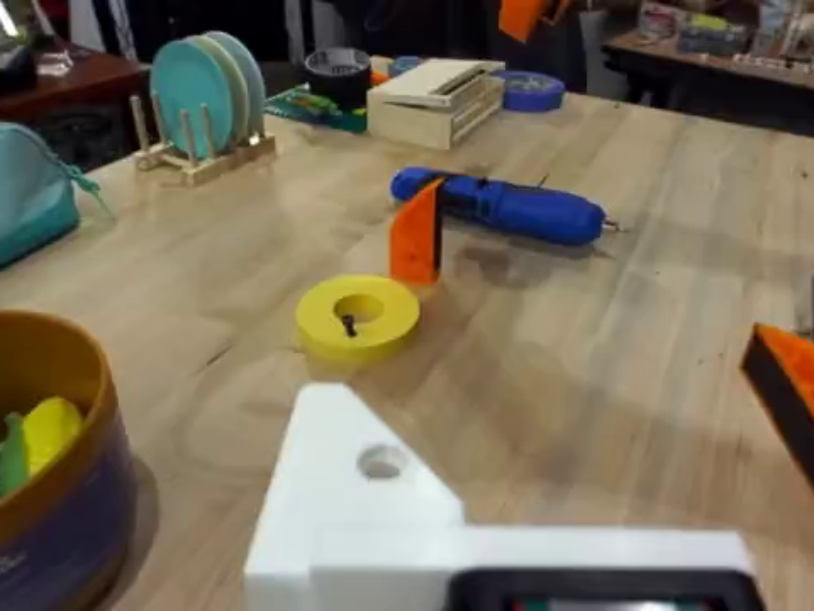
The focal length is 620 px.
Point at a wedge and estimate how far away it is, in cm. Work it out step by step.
Position in the image: (416, 229)
Edges: (389, 229), (441, 232)
Size in the image = √((441 − 389)² + (232 − 229)²) = 52 px
Physical size ≈ 4.2 cm
Depth = focal length × physical size / size in the image = 620 × 4.2 / 52 = 50.1 cm
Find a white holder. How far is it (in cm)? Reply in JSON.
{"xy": [367, 493], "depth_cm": 11.9}
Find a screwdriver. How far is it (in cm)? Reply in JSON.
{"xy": [501, 202], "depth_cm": 56.1}
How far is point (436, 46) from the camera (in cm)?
162.7
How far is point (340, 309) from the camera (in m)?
0.457
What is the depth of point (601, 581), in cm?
9.0
